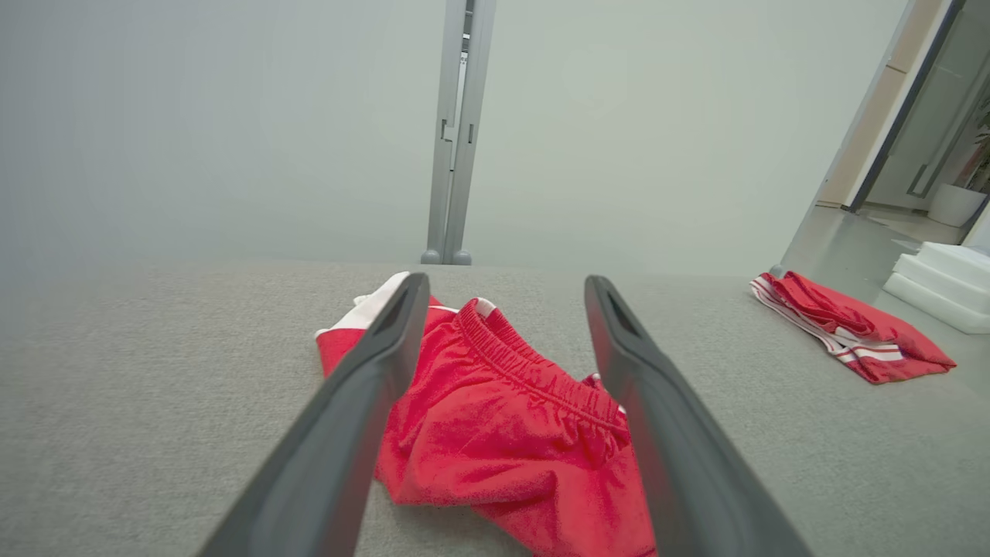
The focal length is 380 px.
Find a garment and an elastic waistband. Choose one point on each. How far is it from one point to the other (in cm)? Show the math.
Garment: pixel (875, 343), depth: about 40.8 cm
Elastic waistband: pixel (510, 354), depth: about 24.0 cm
Offset across the image: about 42.3 cm
Depth offset = 40.8 - 24.0 = 16.8 cm
Total distance = sqrt(offset across the image^2 + depth offset^2) = sqrt(42.3^2 + 16.8^2) = 45.5 cm
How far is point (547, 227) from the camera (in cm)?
84.1
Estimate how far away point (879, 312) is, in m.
0.480
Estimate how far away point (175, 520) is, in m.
0.181
